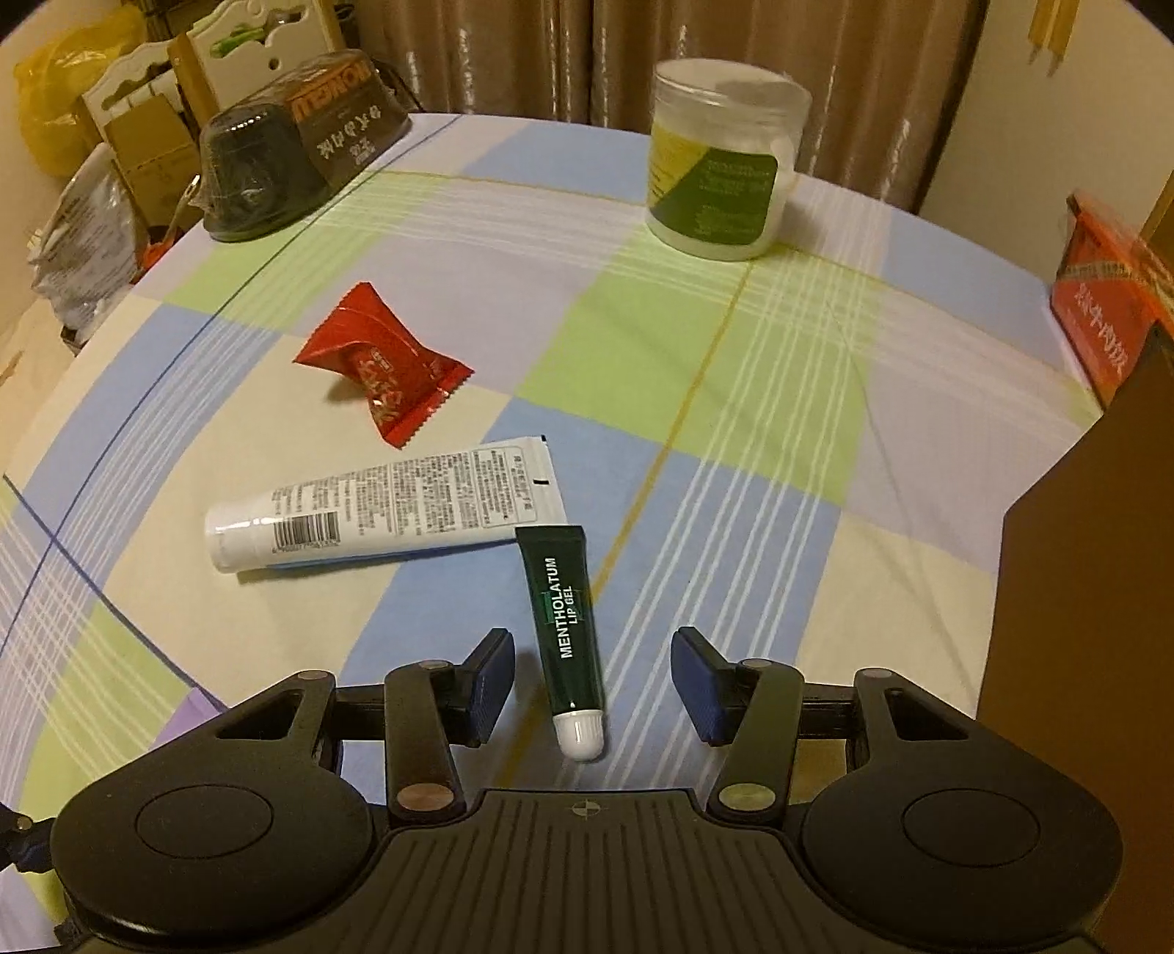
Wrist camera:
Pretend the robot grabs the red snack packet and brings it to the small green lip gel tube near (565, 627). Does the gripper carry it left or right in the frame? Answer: right
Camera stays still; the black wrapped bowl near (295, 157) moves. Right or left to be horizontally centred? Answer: right
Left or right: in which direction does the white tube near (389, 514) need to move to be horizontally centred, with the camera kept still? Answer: right
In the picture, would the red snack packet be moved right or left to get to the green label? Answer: right
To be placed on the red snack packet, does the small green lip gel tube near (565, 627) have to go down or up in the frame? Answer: up
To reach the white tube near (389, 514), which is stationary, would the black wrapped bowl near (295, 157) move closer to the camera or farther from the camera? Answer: closer
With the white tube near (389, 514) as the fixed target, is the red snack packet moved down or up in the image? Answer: down
